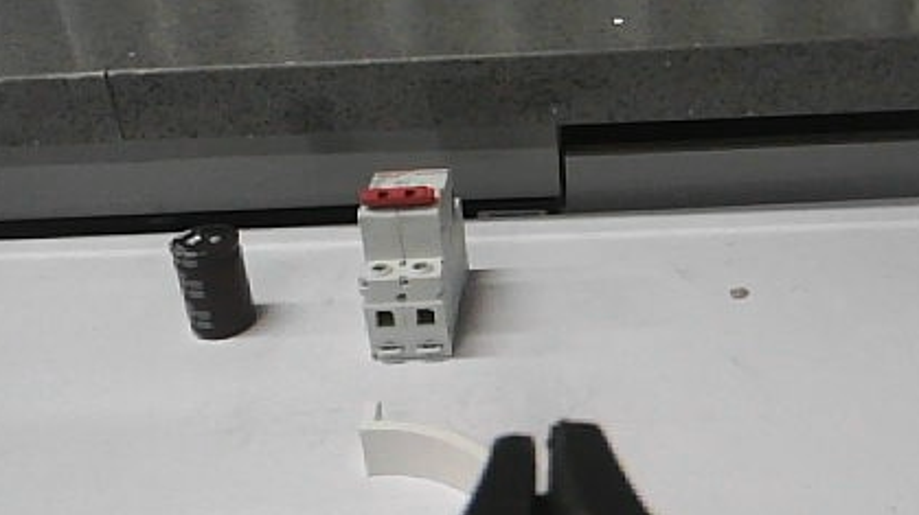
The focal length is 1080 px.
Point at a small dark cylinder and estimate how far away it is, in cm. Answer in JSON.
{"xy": [209, 264], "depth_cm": 48.0}
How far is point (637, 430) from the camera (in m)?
0.423
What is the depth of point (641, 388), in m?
0.446
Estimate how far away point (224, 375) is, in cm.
47.5
